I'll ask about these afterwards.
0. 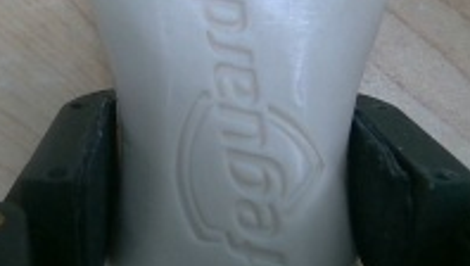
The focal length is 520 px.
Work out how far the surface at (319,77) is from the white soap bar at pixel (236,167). Straight line: 17mm.
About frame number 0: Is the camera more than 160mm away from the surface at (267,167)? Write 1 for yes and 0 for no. 0
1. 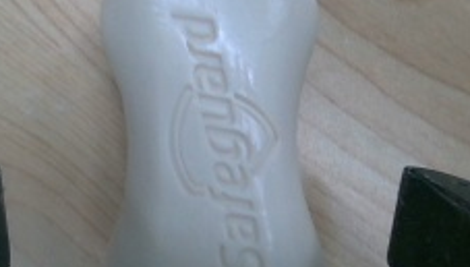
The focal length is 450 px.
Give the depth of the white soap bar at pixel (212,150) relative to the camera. Close to 94mm.
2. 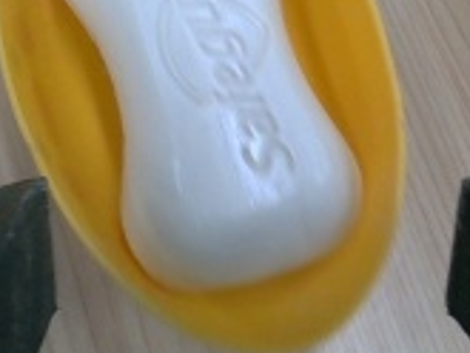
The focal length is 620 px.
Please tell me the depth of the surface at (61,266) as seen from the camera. Maybe 169mm.
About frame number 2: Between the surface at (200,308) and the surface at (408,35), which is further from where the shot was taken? The surface at (408,35) is the farther one.
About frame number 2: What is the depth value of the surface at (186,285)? It's roughly 134mm from the lens.
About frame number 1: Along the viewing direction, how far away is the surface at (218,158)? I'd say 94mm.
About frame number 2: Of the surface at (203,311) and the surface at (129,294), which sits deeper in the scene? The surface at (129,294), I'd say.
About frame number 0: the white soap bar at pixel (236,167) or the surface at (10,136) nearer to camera Looks like the white soap bar at pixel (236,167).
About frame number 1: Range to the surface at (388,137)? 131mm.
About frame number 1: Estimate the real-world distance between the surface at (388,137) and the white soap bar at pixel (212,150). Roughly 59mm in a straight line.
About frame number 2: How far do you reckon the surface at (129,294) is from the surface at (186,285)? About 41mm, straight-line.
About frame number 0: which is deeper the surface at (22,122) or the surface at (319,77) The more distant is the surface at (22,122).
